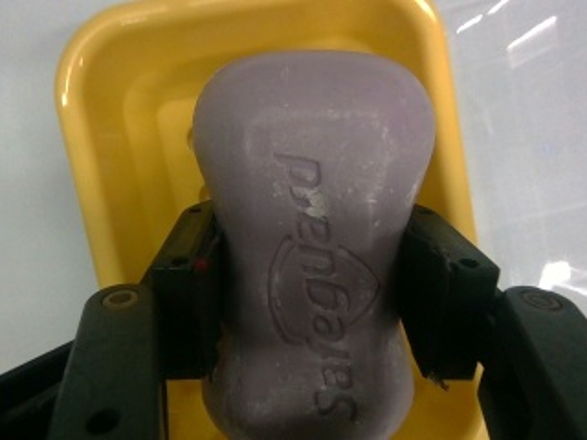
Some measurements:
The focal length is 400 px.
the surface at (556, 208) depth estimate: 14 cm
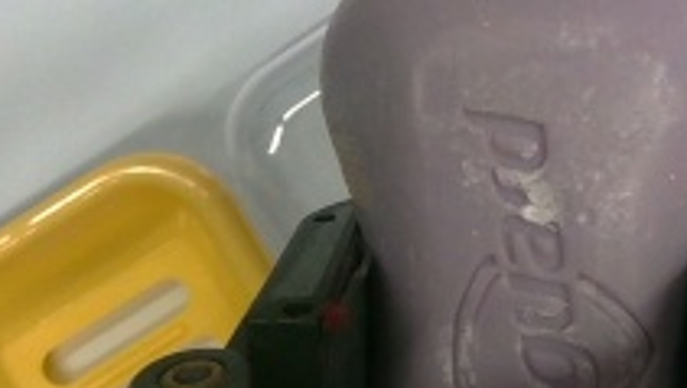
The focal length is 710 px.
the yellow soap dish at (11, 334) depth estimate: 19 cm
